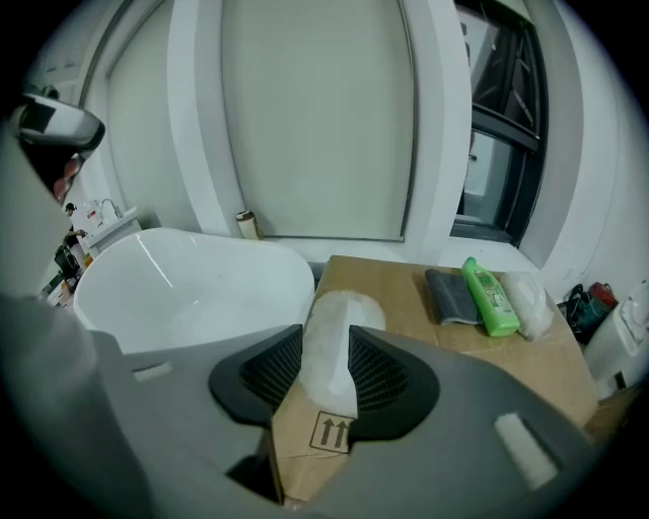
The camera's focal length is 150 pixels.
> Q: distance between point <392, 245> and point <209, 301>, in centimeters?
Around 97.5 centimeters.
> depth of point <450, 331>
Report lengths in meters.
Around 0.223 meters.
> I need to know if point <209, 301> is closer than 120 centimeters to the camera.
yes
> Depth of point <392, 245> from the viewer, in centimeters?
Somewhere near 67.4 centimeters.
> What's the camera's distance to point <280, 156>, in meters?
Close to 0.568 meters.
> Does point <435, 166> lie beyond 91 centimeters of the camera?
no
